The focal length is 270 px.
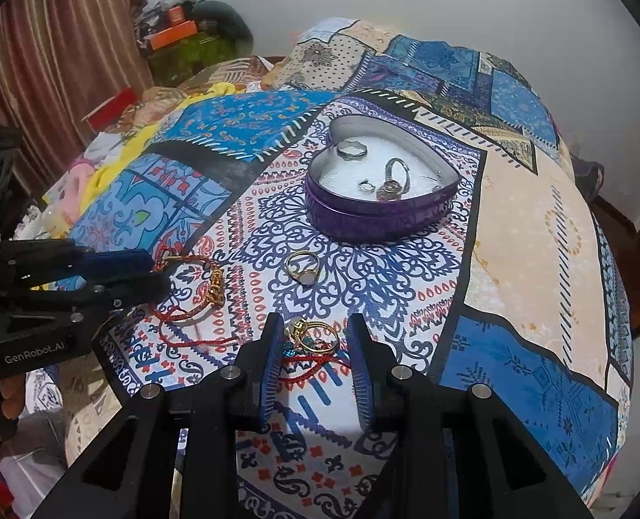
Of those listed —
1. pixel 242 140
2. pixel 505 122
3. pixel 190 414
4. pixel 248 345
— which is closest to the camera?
pixel 190 414

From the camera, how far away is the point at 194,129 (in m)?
0.266

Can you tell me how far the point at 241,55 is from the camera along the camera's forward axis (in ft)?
4.589

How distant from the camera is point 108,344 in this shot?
11.7cm

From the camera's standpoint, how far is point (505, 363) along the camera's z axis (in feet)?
0.335

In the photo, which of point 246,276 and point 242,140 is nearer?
point 246,276

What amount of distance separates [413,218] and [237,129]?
0.657ft

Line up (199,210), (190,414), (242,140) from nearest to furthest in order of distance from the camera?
1. (190,414)
2. (199,210)
3. (242,140)

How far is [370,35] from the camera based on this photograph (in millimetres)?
560

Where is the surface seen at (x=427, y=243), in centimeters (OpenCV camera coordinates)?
(6.8, -1.0, 16.0)

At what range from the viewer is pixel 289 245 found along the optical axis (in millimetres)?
158

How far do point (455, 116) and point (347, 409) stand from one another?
30.7cm

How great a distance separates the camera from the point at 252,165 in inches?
8.34

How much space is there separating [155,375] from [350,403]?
0.091m

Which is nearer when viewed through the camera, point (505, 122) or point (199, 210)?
point (199, 210)

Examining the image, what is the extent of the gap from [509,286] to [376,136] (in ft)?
0.480

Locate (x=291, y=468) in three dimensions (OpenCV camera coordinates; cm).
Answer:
(-1.0, 7.9, 7.8)

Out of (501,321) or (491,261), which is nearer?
(501,321)

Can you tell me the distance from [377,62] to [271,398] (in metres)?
0.675

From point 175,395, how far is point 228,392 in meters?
0.017

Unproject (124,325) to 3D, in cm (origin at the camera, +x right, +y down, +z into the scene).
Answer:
(-11.9, 4.1, 12.7)

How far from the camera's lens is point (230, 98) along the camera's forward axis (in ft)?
0.958

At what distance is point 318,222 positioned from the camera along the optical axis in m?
0.159
